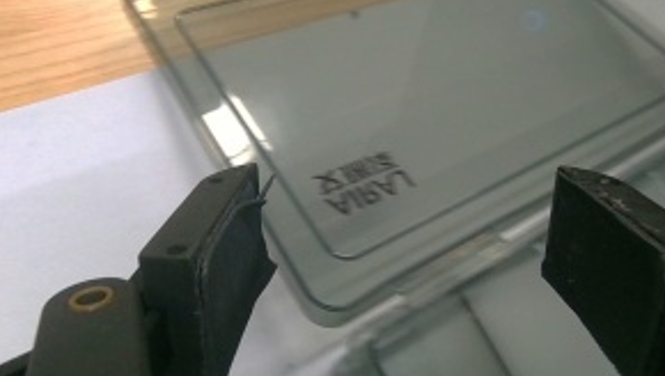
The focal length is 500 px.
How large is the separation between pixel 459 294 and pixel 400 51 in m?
0.09

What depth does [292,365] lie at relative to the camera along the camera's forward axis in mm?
132

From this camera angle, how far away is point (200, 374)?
0.07 metres

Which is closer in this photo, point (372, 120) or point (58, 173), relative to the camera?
point (58, 173)

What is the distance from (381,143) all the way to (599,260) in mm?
97

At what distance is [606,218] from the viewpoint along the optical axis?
2.95 inches

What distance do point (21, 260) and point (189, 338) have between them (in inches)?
3.31

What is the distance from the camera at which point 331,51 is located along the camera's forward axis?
0.18 m

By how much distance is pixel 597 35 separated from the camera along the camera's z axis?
0.718 feet

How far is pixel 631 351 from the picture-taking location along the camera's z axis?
0.229 ft

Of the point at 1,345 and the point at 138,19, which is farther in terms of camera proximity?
the point at 138,19

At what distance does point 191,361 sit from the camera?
2.78 inches

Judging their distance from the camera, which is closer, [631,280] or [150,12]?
[631,280]

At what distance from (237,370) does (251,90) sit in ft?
0.29

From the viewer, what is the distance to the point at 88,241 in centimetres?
13.5

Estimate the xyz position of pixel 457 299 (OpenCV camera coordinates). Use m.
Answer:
(0.038, 0.034, 0.149)

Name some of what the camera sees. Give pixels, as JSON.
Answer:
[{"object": "smoked transparent lid", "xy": [443, 92]}]

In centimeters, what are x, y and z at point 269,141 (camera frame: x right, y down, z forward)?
(-2.0, -1.5, 15.8)
